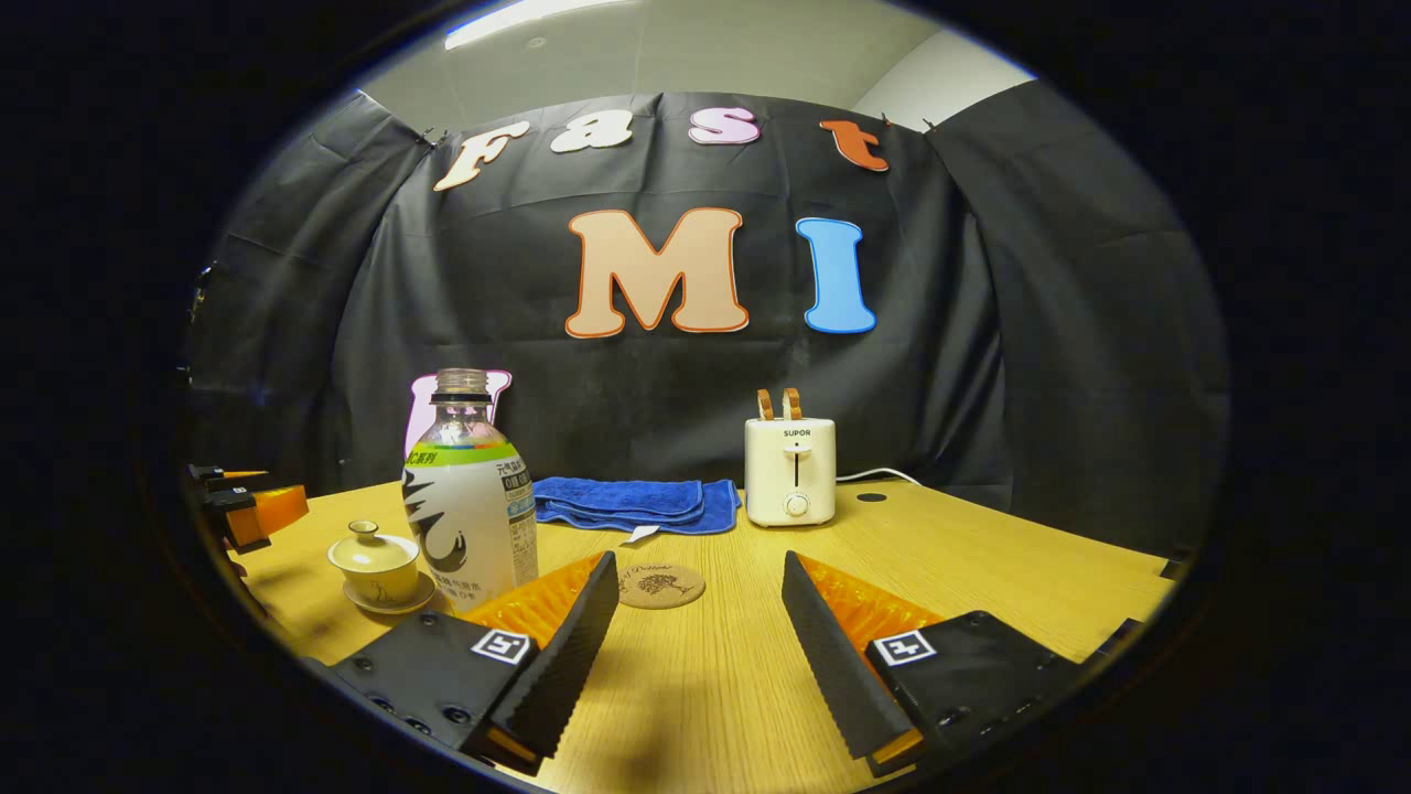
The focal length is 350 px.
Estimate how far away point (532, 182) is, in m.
0.69
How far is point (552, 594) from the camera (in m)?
0.11
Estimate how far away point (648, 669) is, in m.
0.19
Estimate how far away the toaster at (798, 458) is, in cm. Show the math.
Real size ≈ 14.3 cm
Opposite edges: (745, 458), (836, 458)
Apparent size = 836 - 745 = 91 px
Distance = focal length × real size / apparent size = 350 × 14.3 / 91 = 55.0 cm
